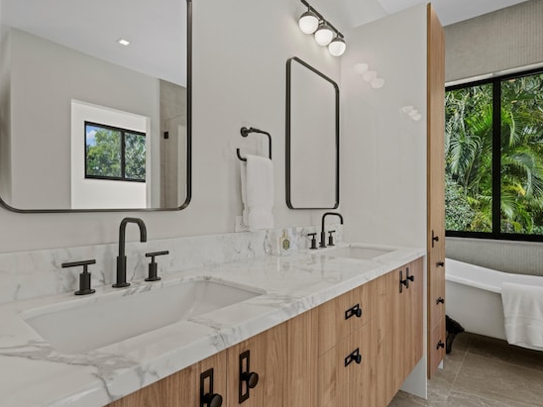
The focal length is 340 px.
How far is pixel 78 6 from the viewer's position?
1.07 m

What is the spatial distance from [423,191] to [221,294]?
4.93 feet

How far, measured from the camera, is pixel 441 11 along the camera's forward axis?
123 inches

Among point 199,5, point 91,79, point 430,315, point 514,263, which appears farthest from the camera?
point 514,263

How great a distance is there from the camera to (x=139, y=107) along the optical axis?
4.04ft

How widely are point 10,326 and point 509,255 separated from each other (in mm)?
3692

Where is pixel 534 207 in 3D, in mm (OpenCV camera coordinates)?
(2506, 38, 3087)

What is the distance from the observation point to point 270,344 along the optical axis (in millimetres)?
837

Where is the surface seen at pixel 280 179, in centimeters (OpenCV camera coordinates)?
(6, -13, 188)

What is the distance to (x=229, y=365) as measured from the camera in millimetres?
727

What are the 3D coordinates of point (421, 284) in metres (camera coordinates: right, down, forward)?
(0.92, 0.50, 2.01)

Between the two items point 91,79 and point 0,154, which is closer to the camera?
point 0,154

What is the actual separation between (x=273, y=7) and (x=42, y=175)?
4.76ft

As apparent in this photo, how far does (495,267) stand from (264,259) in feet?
9.00

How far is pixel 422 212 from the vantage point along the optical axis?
81.9 inches

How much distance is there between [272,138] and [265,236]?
53 centimetres

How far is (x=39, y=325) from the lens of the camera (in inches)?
33.4

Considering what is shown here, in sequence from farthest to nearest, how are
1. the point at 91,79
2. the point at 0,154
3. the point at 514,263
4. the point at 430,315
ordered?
the point at 514,263 → the point at 430,315 → the point at 91,79 → the point at 0,154

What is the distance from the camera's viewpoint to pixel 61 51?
102 centimetres

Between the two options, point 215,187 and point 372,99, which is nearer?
point 215,187

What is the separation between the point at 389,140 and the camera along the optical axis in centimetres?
221

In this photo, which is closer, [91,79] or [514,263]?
[91,79]

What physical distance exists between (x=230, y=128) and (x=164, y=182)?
43cm
